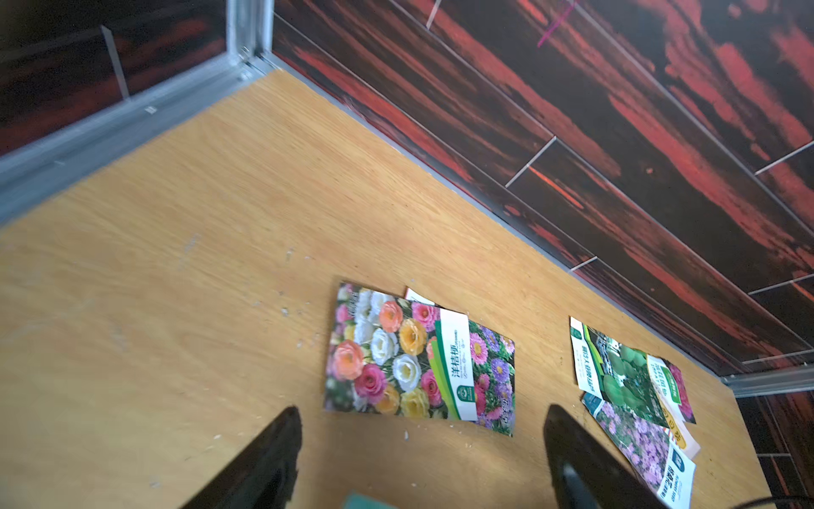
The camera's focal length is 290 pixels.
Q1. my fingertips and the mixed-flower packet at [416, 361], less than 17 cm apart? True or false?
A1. false

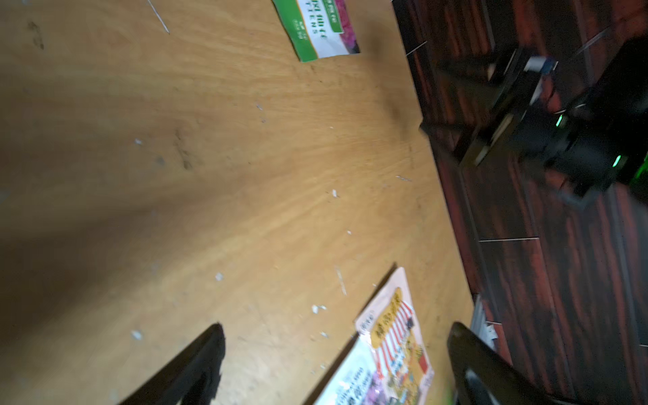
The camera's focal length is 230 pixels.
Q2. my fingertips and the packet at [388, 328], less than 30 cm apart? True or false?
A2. true

